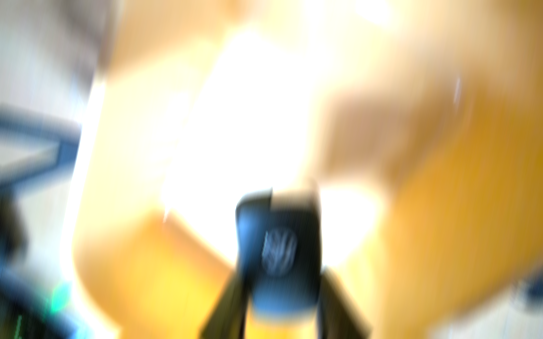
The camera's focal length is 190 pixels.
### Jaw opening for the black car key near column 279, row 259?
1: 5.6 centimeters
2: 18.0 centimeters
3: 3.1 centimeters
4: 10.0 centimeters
3

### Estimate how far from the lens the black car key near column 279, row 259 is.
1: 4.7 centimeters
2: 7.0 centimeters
2

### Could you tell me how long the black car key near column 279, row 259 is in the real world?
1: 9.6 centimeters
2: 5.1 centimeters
2

